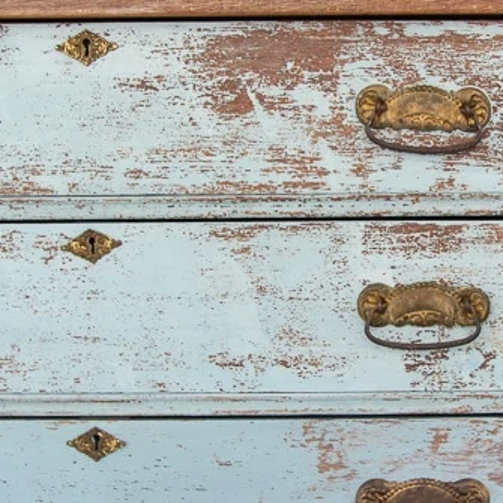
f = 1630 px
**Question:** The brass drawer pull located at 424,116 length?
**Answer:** Around 11.7cm long.

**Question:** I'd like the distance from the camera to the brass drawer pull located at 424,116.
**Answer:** That's 142.1cm.

